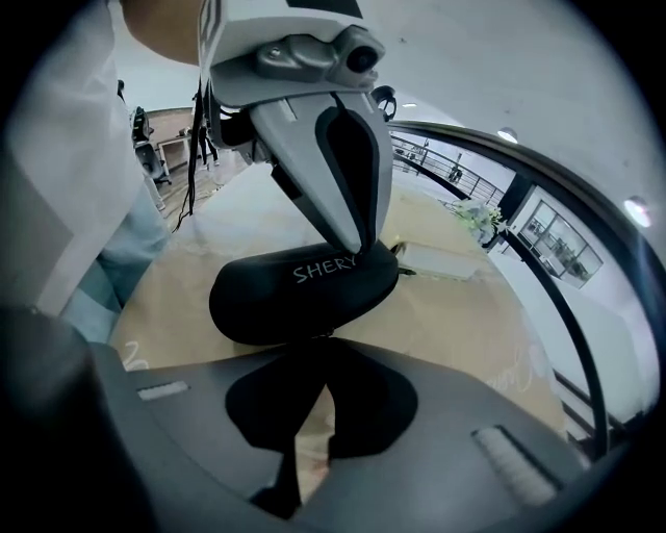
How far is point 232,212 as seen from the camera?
0.710 ft

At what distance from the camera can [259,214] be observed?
0.222 meters

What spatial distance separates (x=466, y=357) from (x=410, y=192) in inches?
11.73

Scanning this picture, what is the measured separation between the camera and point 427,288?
172mm

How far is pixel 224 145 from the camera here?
74 mm

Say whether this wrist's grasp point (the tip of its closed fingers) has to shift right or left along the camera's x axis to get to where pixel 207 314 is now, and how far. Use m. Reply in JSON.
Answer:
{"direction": "left", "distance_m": 0.100}

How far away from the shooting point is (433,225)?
19.7cm

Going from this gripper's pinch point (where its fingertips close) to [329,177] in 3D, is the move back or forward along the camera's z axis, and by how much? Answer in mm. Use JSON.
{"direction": "back", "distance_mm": 32}

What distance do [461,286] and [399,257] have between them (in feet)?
0.369

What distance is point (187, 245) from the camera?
156 mm

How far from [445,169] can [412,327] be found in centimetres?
573.6

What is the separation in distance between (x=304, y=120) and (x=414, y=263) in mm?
185

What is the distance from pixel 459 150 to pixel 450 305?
19.829 ft

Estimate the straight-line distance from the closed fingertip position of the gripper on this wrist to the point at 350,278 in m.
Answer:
0.047

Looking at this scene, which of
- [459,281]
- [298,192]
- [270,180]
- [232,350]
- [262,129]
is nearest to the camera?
[262,129]

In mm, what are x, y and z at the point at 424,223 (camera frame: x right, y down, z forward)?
(126, -54, 195)

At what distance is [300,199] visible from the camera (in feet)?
0.268

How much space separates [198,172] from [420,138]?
5784mm

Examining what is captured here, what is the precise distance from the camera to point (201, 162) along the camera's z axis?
262.6cm

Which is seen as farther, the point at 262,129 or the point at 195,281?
the point at 195,281

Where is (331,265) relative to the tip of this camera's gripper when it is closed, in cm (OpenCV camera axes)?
(0.6, -5.0, 1.3)

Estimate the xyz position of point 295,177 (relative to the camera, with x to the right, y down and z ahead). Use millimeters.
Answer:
(-18, -40, 68)

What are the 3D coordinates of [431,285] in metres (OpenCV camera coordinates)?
(0.124, 0.030, 0.177)

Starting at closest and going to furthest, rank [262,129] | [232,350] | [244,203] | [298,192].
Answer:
[262,129]
[298,192]
[232,350]
[244,203]

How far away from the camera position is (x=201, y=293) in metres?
0.121

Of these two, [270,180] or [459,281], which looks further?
[270,180]

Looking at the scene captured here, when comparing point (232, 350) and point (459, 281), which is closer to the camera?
point (232, 350)
